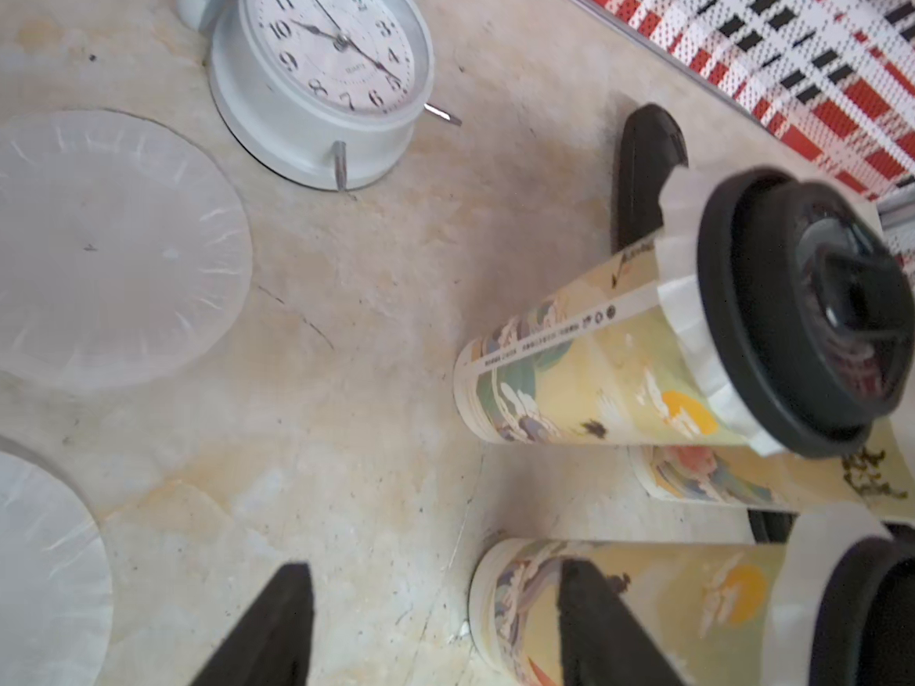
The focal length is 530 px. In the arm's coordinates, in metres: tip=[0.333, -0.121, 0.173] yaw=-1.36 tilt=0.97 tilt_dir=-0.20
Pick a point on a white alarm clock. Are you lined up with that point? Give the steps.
White alarm clock: pixel (323, 54)
Spot straight below the gripper: (243, 551)
Gap right in the picture: about 0.002 m
Gap up in the picture: about 0.215 m
Picture right, in the arm's axes = (cos(yaw), sin(yaw)) = (cos(-1.36), sin(-1.36)) = (0.209, -0.978)
Picture up, in the arm's axes = (-sin(yaw), cos(yaw)) = (0.978, 0.209)
Move = gap right * picture right + gap up * picture up = 0.002 * (0.209, -0.978) + 0.215 * (0.978, 0.209) = (0.211, 0.043) m
Target = tip + move = (0.333, -0.121) + (0.211, 0.043) = (0.544, -0.078) m
Length of the move = sqrt(0.211^2 + 0.043^2) = 0.215 m
Lined up (within 0.02 m)? 0.215 >= 0.02, so no
